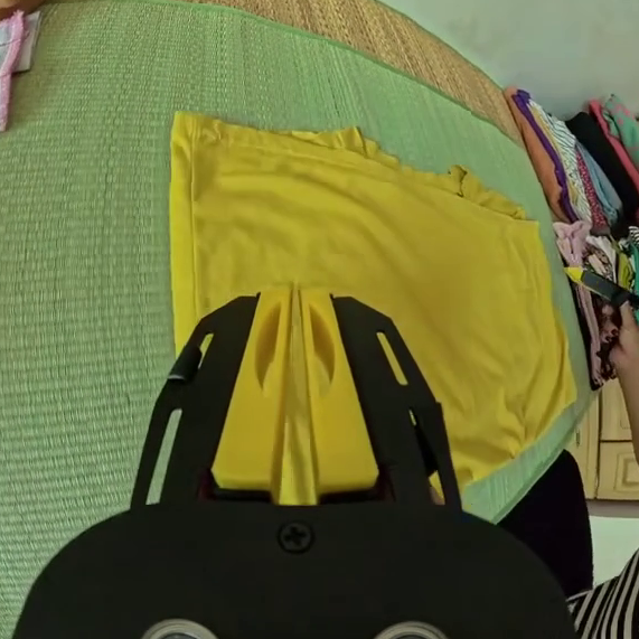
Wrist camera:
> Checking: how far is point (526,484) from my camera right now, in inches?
Approx. 17.1in
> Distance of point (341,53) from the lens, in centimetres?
Approx. 37.1cm
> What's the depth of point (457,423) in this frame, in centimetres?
Approx. 33.9cm
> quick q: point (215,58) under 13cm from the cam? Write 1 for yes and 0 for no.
0
